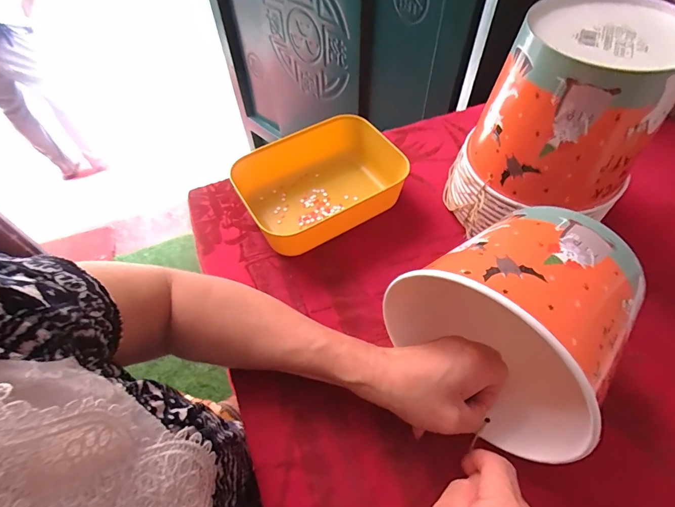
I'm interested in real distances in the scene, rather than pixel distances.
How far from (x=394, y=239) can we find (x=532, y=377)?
0.21m

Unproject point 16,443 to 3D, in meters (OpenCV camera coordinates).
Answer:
(-0.143, 0.085, 0.161)

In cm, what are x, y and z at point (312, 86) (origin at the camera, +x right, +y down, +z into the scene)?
(-6.2, -41.1, 90.8)

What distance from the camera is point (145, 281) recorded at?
30.5cm

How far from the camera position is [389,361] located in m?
0.29

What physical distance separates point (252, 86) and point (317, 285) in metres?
0.92

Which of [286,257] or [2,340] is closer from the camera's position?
[2,340]

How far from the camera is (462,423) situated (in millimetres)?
282

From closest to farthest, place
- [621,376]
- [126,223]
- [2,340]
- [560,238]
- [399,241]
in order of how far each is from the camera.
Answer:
[2,340] → [560,238] → [621,376] → [399,241] → [126,223]

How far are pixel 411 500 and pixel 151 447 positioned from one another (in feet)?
0.67

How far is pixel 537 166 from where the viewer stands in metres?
0.34

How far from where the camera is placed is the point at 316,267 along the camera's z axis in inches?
16.71

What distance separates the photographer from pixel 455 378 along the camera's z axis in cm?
27.5

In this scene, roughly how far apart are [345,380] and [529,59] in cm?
30.8

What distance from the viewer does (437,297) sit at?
35.4 centimetres

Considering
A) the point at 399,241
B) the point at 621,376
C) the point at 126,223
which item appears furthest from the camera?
the point at 126,223

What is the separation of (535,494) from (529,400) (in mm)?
76

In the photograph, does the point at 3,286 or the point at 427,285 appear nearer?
the point at 3,286

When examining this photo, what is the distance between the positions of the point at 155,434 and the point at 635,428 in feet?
1.26

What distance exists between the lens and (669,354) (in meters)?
0.35

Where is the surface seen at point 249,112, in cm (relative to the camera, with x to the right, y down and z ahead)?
(-29.6, -46.9, 123.0)

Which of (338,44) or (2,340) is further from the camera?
(338,44)

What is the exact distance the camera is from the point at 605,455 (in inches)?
12.20
